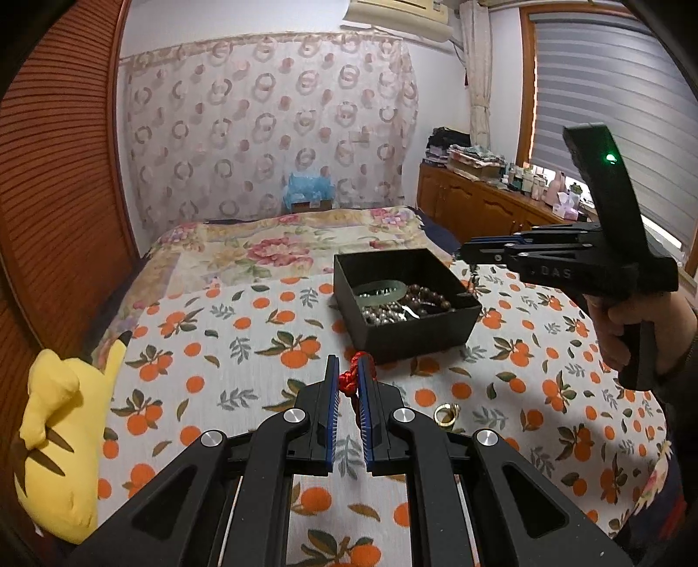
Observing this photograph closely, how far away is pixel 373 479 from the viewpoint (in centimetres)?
16.7

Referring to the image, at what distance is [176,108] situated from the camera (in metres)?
1.261

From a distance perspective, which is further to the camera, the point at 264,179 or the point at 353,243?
the point at 264,179

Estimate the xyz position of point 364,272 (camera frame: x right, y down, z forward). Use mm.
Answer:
(19, -30, 337)

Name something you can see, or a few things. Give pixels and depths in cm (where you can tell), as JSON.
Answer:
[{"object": "black box", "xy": [418, 336], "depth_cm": 24.8}, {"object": "gold ring", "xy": [446, 414]}, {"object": "orange-print tabletop", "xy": [244, 349], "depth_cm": 26.6}]

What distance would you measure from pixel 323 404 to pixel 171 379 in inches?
8.78

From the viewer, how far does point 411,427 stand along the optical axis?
0.236ft

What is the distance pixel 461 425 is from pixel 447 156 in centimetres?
215.7

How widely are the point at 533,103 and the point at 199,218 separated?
2.722 m

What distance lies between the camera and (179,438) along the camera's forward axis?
0.570 feet

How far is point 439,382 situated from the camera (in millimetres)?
244

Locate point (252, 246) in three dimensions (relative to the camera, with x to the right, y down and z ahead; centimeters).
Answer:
(-42.8, -22.7, 113.2)

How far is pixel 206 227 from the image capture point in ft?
3.968

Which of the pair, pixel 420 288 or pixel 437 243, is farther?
pixel 437 243

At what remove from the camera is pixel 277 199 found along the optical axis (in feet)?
6.444

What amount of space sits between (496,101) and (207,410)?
2.492 metres

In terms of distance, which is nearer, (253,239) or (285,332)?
(285,332)

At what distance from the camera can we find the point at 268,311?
316 millimetres
